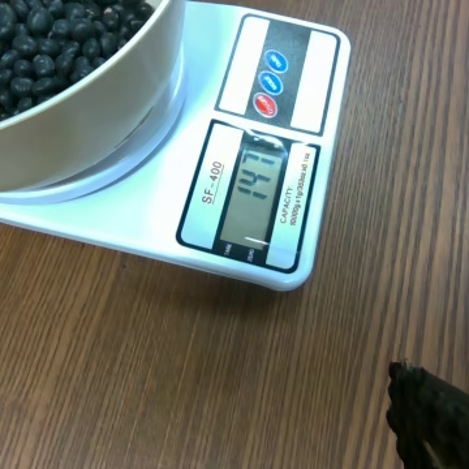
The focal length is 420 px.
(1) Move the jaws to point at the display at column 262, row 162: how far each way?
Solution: Right 2.9 cm; up 1.4 cm
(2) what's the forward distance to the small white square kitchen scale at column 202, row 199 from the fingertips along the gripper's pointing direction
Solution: 11.5 cm
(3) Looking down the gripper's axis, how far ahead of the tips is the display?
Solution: 12.9 cm
